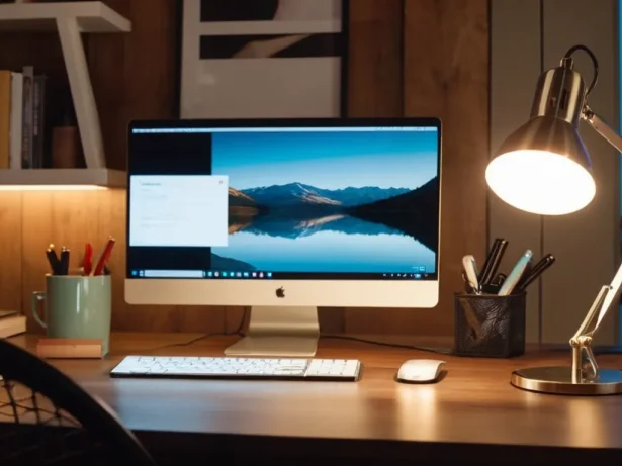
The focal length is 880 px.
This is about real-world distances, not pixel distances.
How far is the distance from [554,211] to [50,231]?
1165mm

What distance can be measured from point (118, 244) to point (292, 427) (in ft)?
3.38

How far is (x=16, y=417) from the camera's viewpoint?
832mm

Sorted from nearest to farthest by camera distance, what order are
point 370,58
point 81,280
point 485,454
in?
1. point 485,454
2. point 81,280
3. point 370,58

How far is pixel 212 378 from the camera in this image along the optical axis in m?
1.38

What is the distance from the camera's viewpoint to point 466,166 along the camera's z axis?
1.92 meters

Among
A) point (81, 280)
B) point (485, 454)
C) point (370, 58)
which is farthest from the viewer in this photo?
point (370, 58)

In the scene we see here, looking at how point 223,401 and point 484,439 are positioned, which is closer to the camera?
point 484,439

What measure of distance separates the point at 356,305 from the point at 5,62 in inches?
40.8

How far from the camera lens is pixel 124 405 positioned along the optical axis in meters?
1.19

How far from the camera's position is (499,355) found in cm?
164

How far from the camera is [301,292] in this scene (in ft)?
5.53

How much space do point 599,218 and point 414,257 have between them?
1.53ft

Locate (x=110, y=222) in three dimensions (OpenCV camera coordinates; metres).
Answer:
(-0.46, -0.02, 2.01)

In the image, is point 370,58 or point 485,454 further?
point 370,58

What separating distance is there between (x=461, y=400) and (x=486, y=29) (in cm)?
95

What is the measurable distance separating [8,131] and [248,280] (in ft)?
2.04

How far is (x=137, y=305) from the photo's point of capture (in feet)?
6.66

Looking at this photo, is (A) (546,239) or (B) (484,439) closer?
(B) (484,439)

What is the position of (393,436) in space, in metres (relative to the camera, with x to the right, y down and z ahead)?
(0.10, 0.24, 1.05)

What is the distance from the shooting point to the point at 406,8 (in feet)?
6.34

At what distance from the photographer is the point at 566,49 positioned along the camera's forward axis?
6.22 ft

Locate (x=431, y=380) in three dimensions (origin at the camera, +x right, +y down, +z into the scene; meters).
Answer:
(0.19, 0.23, 1.38)
